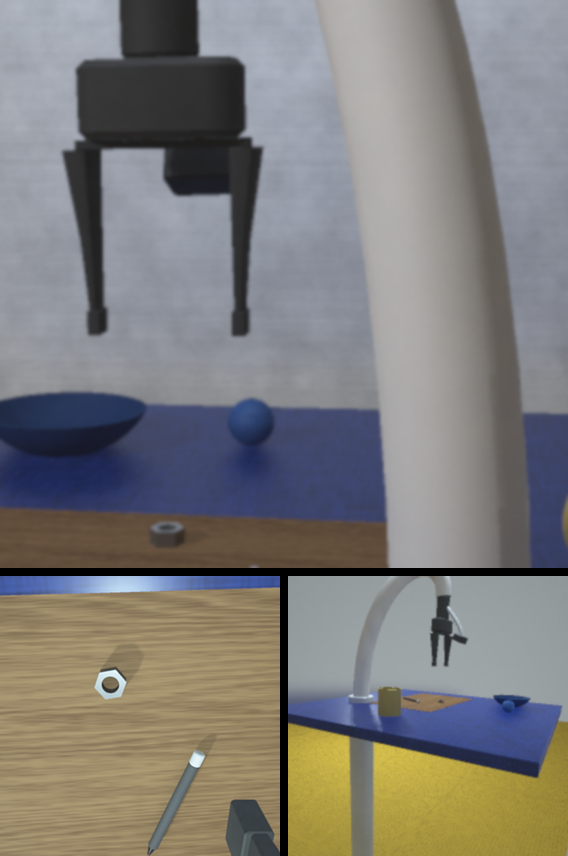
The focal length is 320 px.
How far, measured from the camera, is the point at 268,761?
0.851 feet

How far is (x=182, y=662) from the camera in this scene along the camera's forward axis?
22.6 cm

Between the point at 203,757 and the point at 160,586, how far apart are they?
0.128 metres

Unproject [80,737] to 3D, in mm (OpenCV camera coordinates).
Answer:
(-45, 17, 246)

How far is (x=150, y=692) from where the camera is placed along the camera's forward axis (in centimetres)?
23.4

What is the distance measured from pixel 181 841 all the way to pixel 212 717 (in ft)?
0.402

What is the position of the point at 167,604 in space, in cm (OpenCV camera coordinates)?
(1.8, -7.3, 21.1)

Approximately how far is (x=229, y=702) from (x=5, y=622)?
0.544 feet

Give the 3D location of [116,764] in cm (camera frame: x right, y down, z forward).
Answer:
(-1.9, 3.9, 25.6)

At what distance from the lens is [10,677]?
226mm

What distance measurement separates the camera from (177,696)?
236 mm

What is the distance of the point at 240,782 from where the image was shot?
266 mm

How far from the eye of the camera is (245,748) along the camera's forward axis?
0.254 m

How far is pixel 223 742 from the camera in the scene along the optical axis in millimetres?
251

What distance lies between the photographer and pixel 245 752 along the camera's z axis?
0.837ft

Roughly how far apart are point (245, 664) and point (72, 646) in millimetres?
122
